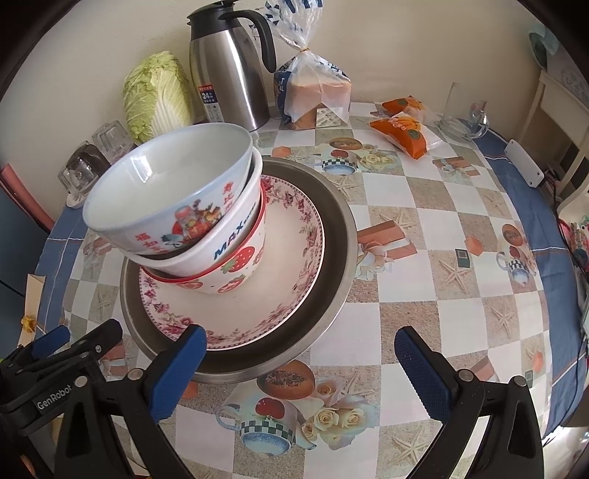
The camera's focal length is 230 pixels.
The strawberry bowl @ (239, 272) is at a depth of 15.7 cm.
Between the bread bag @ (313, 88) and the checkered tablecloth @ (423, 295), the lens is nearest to the checkered tablecloth.
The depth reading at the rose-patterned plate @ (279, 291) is 18.4 cm.
